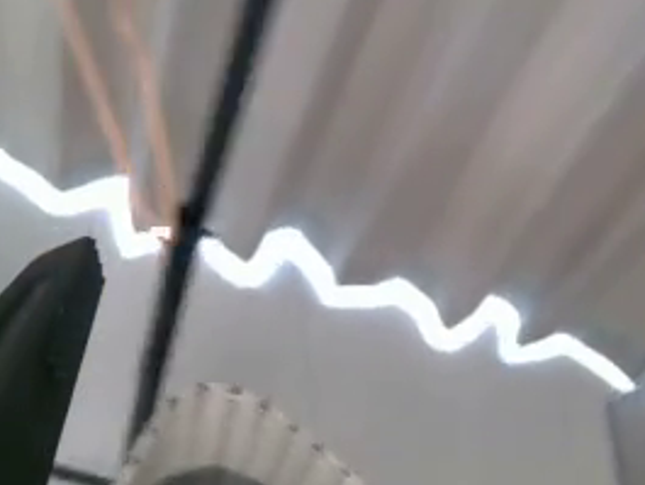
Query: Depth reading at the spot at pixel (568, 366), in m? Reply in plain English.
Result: From where the picture was taken, the spot at pixel (568, 366) is about 1.59 metres away.
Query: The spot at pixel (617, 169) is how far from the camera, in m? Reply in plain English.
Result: The depth of the spot at pixel (617, 169) is 1.22 metres.
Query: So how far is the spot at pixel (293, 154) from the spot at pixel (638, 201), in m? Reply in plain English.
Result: The estimated distance from the spot at pixel (638, 201) to the spot at pixel (293, 154) is 0.56 metres.
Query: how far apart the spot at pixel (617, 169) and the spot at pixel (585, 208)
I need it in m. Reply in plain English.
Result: A straight line from the spot at pixel (617, 169) to the spot at pixel (585, 208) would be 0.10 metres long.
